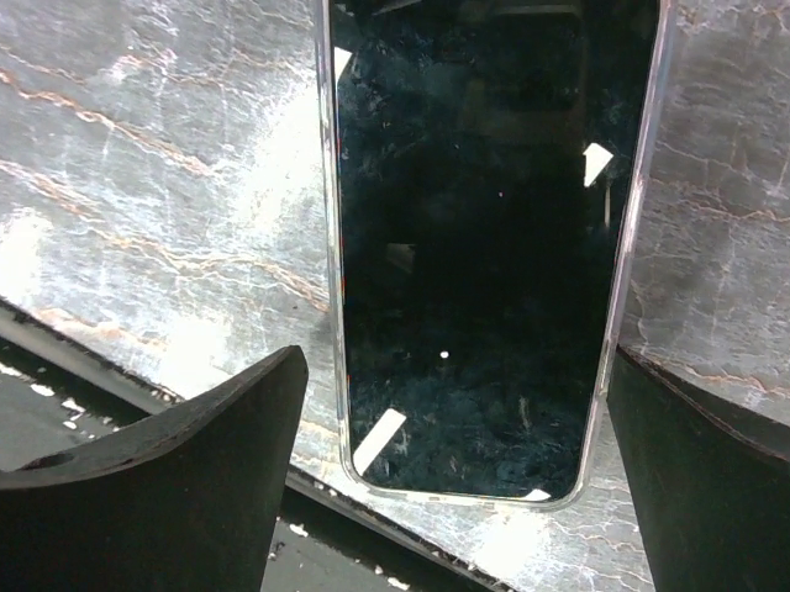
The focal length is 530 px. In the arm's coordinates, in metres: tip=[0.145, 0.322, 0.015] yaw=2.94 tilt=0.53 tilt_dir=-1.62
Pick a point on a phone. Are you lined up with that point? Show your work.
Phone: pixel (490, 93)
Going straight down, the gripper lands at: (453, 359)
Offset right in the picture ~ 0.009 m
Offset up in the picture ~ 0.070 m
Picture right, in the arm's axes = (cos(yaw), sin(yaw)) = (cos(2.94), sin(2.94)) = (-0.980, 0.200)
Picture up, in the arm's axes = (-sin(yaw), cos(yaw)) = (-0.200, -0.980)
Move = offset right * picture right + offset up * picture up = 0.009 * (-0.980, 0.200) + 0.070 * (-0.200, -0.980) = (-0.023, -0.067) m
Target = tip + move = (0.145, 0.322) + (-0.023, -0.067) = (0.122, 0.255) m
Length of the move = sqrt((-0.023)**2 + (-0.067)**2) = 0.071 m
Lined up (within 0.02 m)? 0.071 >= 0.02, so no
